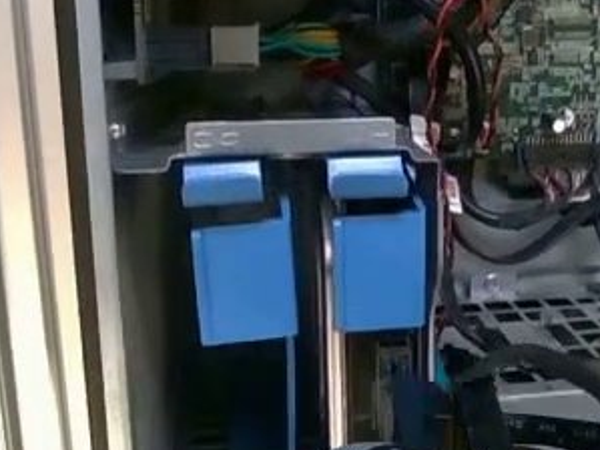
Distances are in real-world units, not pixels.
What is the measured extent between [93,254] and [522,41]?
0.656 ft

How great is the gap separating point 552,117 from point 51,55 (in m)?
0.198

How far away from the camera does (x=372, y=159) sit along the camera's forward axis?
170 millimetres

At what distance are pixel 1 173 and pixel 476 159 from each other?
7.40 inches

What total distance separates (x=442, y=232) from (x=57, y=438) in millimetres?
232

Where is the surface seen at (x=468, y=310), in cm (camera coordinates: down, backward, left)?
(3.3, -31.1, -6.7)

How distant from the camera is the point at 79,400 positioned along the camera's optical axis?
0.346 metres

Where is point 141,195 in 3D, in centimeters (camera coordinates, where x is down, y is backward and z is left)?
(-0.7, -18.3, 3.5)

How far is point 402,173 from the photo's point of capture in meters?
0.165

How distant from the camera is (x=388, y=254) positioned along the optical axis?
17.3 centimetres

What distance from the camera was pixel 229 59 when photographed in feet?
0.685

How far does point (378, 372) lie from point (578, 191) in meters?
0.160

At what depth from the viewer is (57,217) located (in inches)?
12.99

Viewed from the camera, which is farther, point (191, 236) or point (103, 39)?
point (191, 236)

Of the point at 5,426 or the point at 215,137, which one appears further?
the point at 5,426

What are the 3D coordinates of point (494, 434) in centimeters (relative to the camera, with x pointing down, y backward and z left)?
(3.0, -11.5, -2.8)

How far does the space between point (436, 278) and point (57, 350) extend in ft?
0.694

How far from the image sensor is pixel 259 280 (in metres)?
0.174

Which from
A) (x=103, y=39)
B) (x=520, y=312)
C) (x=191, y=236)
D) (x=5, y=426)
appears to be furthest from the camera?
(x=5, y=426)

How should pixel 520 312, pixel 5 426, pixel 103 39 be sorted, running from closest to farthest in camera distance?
pixel 103 39, pixel 520 312, pixel 5 426

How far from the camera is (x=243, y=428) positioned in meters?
0.283

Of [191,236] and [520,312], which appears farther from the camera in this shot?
[520,312]

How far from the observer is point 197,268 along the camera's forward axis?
0.172m
